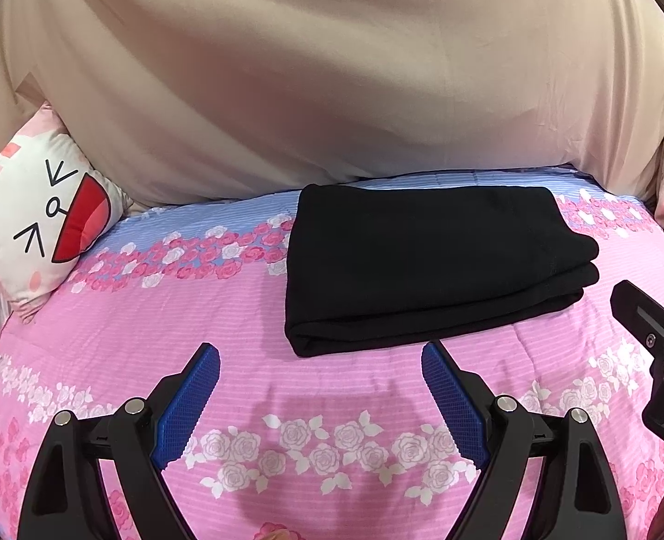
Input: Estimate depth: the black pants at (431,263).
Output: 9.1 inches.
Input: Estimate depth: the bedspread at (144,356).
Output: 9.2 inches.
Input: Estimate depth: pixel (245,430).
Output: 7.0 inches.
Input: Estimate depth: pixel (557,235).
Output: 8.8 inches.
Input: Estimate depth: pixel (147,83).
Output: 11.0 inches.
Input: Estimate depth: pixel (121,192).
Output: 17.8 inches.
